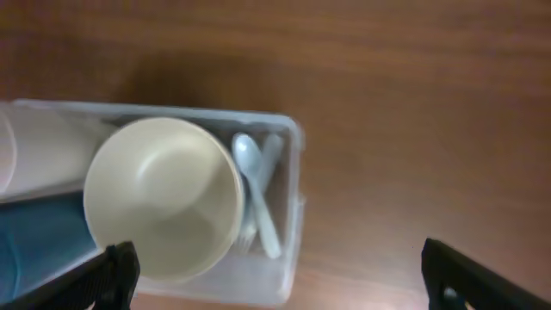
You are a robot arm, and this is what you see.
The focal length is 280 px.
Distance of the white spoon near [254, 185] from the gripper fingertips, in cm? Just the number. 26.9
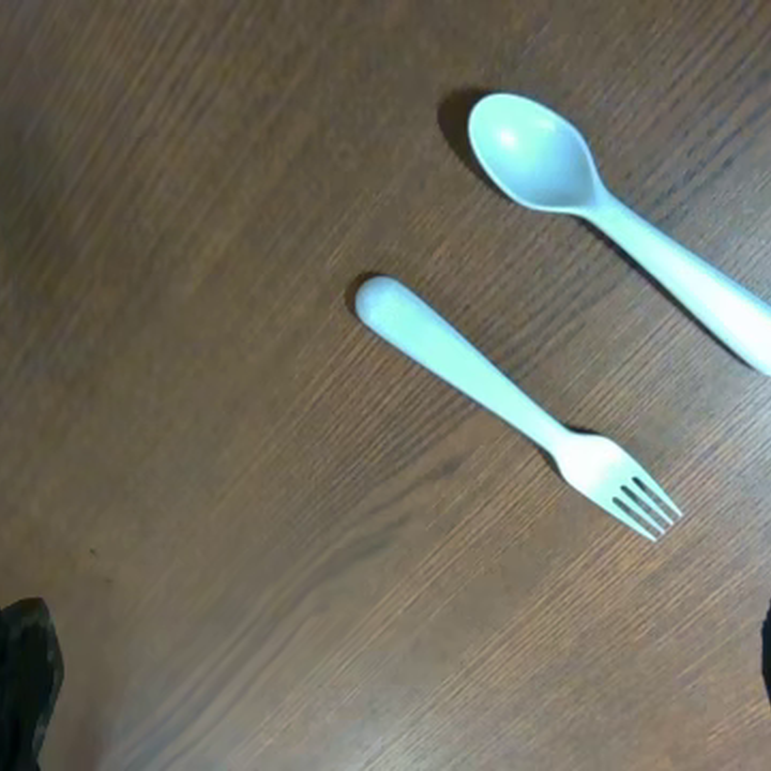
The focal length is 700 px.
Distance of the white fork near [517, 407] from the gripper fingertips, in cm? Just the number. 20.4
